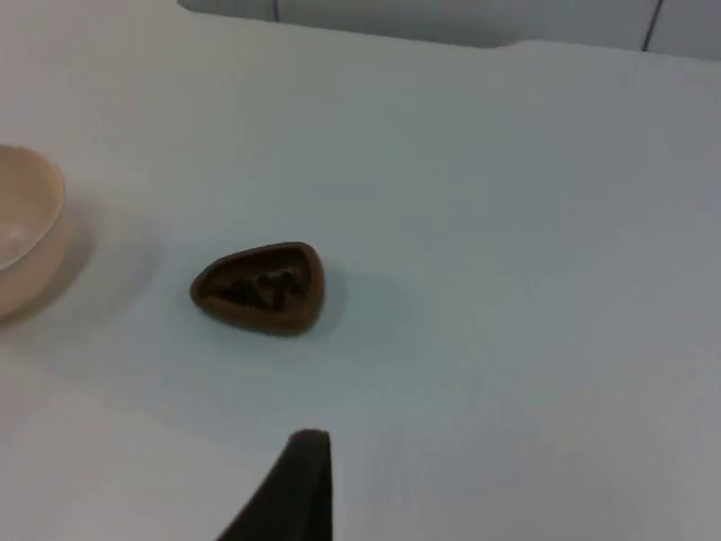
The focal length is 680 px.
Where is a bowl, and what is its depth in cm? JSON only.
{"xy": [34, 242], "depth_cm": 45.3}
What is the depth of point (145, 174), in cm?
59.7
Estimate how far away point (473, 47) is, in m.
0.718
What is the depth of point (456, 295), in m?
0.502
